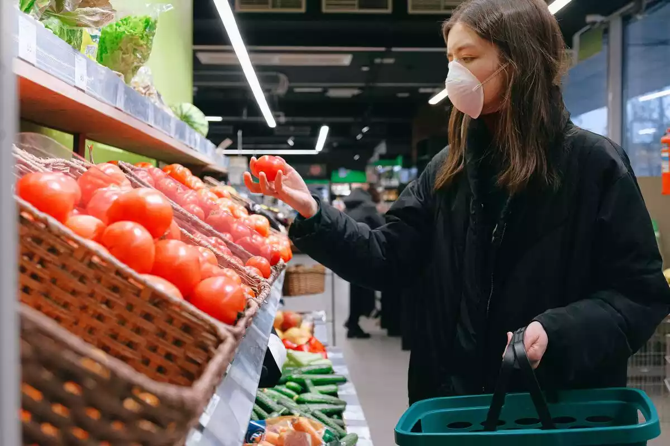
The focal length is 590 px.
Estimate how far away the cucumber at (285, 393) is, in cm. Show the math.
Edge pixels: (275, 386), (297, 397)
Actual size ≈ 12.3 cm
Apparent size = √((297 - 275)² + (397 - 386)²) = 25 px
Distance = focal length × actual size / apparent size = 590 × 12.3 / 25 = 290.3 cm
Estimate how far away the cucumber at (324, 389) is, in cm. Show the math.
Edge pixels: (310, 387), (337, 391)
Actual size ≈ 14.6 cm
Apparent size = √((337 - 310)² + (391 - 387)²) = 27 px
Distance = focal length × actual size / apparent size = 590 × 14.6 / 27 = 319.0 cm
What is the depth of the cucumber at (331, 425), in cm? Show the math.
Edge pixels: (313, 410), (345, 435)
Actual size ≈ 17.8 cm
Apparent size = √((345 - 313)² + (435 - 410)²) = 41 px
Distance = focal length × actual size / apparent size = 590 × 17.8 / 41 = 256.1 cm
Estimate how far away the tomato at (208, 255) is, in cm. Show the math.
Edge pixels: (194, 246), (218, 264)
Actual size ≈ 6.1 cm
Apparent size = √((218 - 194)² + (264 - 246)²) = 30 px
Distance = focal length × actual size / apparent size = 590 × 6.1 / 30 = 120.0 cm
